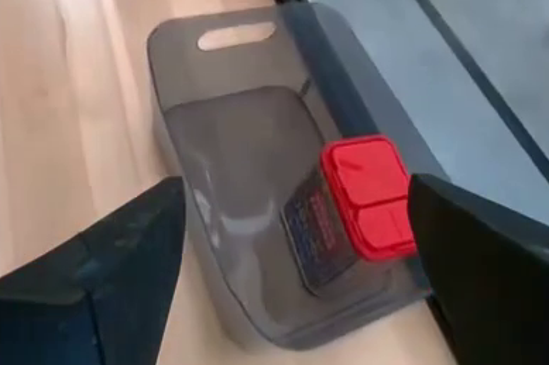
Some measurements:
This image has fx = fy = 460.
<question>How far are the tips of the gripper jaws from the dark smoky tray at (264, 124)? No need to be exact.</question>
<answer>25 centimeters</answer>
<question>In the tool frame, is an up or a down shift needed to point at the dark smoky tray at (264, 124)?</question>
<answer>down</answer>
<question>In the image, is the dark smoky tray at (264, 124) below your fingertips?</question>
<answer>no</answer>
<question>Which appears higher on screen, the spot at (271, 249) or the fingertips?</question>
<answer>the fingertips</answer>
